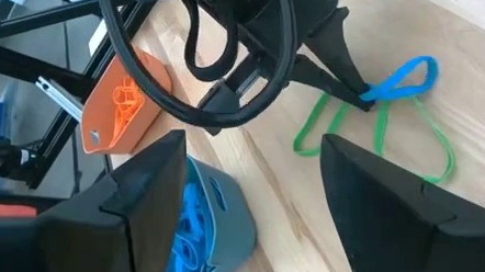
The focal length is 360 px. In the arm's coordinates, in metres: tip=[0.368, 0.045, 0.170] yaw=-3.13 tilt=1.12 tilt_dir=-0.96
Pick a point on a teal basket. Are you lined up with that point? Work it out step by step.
Teal basket: at (233, 219)
Spot straight below the gripper: (464, 203)
Gap right in the image ≈ -0.158 m
Gap up in the image ≈ 0.002 m
Image right, in the arm's axes = (cos(yaw), sin(yaw)) = (cos(-3.13), sin(-3.13)) = (-1.000, -0.012)
Image up, in the arm's axes = (-sin(yaw), cos(yaw)) = (0.012, -1.000)
Move = gap right × image right + gap up × image up = -0.158 × (-1.000, -0.012) + 0.002 × (0.012, -1.000) = (0.158, 0.000) m
Target = tip + move = (0.368, 0.045) + (0.158, 0.000) = (0.526, 0.045) m
Distance to move = √(0.158² + 0.000²) = 0.158 m
Lined up (within 0.02 m)? 0.158 ≥ 0.02, so no
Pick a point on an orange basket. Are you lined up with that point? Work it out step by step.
Orange basket: at (120, 113)
Spot straight below the gripper: (464, 203)
Gap right in the image ≈ -0.394 m
Gap up in the image ≈ 0.170 m
Image right, in the arm's axes = (cos(yaw), sin(yaw)) = (cos(-3.13), sin(-3.13)) = (-1.000, -0.012)
Image up, in the arm's axes = (-sin(yaw), cos(yaw)) = (0.012, -1.000)
Move = gap right × image right + gap up × image up = -0.394 × (-1.000, -0.012) + 0.170 × (0.012, -1.000) = (0.396, -0.165) m
Target = tip + move = (0.368, 0.045) + (0.396, -0.165) = (0.764, -0.120) m
Distance to move = √(0.396² + (-0.165)²) = 0.429 m
Lined up (within 0.02 m)? 0.429 ≥ 0.02, so no
